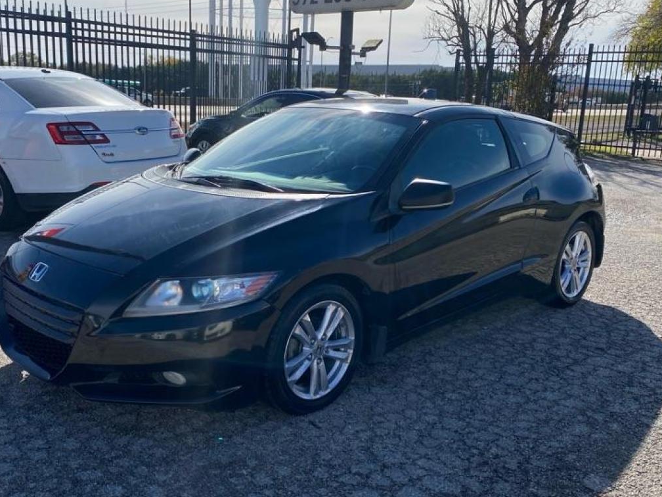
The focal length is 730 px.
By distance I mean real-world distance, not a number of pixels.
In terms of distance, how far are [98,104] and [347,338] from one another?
4692 millimetres

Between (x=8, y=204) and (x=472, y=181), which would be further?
(x=8, y=204)

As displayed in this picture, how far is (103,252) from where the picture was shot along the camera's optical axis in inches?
134

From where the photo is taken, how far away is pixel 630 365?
458cm

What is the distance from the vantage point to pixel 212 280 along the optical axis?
10.5 feet

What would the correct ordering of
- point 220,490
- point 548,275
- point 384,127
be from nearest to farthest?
point 220,490, point 384,127, point 548,275

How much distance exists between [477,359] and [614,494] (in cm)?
150

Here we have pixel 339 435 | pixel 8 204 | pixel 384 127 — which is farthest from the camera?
pixel 8 204

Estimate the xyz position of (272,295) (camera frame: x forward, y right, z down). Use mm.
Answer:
(3293, -265, 213)

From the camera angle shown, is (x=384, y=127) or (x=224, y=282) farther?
(x=384, y=127)

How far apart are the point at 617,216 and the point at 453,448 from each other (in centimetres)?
726

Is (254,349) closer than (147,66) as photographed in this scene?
Yes

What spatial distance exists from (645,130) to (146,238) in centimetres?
1797

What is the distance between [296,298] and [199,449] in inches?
32.4

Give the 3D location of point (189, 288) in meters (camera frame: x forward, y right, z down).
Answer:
(3.18, -0.63, 0.18)

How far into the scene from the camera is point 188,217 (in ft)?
11.9

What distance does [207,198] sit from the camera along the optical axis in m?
3.88

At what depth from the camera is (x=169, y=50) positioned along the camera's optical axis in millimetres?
15114

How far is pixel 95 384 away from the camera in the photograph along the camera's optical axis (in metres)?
3.20

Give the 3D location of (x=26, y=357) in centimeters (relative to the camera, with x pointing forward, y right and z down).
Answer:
(346, -149, 53)

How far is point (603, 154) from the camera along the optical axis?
60.6 feet

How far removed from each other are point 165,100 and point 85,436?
44.2 feet

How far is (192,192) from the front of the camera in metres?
4.02
